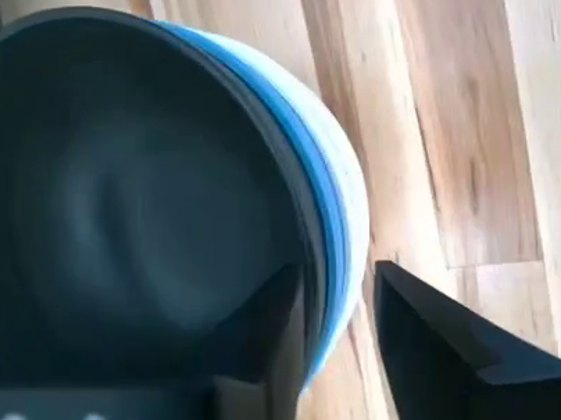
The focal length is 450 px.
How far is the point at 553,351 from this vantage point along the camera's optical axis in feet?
0.696

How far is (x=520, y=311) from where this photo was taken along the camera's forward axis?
215 mm

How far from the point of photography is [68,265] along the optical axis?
17.1cm

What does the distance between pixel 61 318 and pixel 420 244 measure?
164 millimetres

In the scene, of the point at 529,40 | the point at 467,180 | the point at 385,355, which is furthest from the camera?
the point at 467,180

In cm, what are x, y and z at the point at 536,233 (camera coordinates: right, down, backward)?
(11.9, 1.1, -20.4)

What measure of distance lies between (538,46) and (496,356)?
176 mm

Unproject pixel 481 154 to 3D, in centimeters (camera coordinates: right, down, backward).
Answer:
(9.4, -2.6, -20.6)

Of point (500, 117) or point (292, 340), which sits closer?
point (292, 340)

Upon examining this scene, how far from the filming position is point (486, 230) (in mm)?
213

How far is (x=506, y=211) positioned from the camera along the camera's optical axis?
207 millimetres

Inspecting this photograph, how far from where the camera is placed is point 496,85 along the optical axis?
197mm

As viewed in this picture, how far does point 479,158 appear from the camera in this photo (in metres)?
0.207

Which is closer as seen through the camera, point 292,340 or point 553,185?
point 292,340

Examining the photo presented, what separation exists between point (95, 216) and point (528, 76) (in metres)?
0.189

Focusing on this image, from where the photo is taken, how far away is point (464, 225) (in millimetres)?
216

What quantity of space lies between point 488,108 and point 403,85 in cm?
4.0

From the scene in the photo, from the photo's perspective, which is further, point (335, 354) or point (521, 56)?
point (335, 354)

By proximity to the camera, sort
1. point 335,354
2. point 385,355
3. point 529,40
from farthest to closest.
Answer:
point 335,354
point 529,40
point 385,355

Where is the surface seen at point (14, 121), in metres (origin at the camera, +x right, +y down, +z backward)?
(-0.084, -0.028, -0.145)

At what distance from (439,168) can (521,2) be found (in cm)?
7.9

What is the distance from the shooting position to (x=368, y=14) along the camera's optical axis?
0.700 ft
